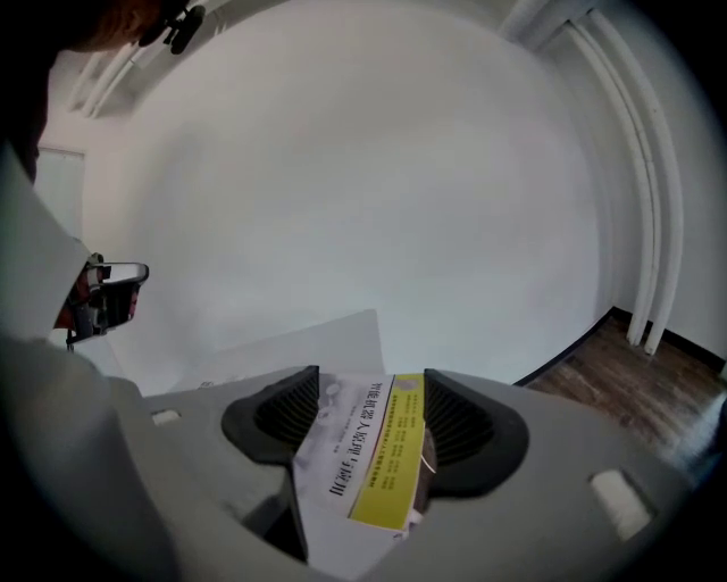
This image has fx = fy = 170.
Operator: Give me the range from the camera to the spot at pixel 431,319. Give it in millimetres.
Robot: 583 millimetres
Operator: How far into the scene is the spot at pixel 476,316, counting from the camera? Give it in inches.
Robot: 22.0 inches
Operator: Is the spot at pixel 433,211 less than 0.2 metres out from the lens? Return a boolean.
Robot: False
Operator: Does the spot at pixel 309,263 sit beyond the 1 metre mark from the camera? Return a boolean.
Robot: False
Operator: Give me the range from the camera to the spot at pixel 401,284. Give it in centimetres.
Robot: 54.5 centimetres
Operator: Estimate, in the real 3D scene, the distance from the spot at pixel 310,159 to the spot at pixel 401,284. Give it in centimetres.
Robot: 48.8 centimetres
